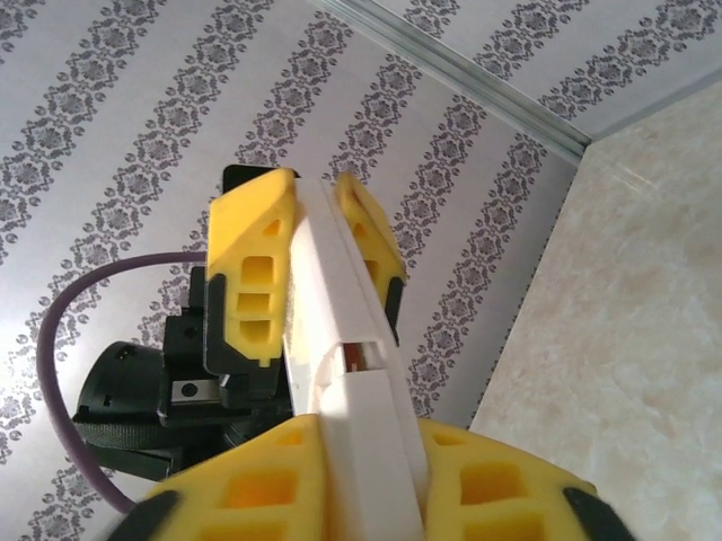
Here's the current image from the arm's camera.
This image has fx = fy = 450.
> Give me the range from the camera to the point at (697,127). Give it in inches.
20.5
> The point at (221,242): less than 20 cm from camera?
Yes
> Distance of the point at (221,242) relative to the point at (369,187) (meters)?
0.614
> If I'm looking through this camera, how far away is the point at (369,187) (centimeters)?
73.5
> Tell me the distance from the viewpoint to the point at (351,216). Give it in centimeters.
14.1
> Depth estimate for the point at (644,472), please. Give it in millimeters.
379
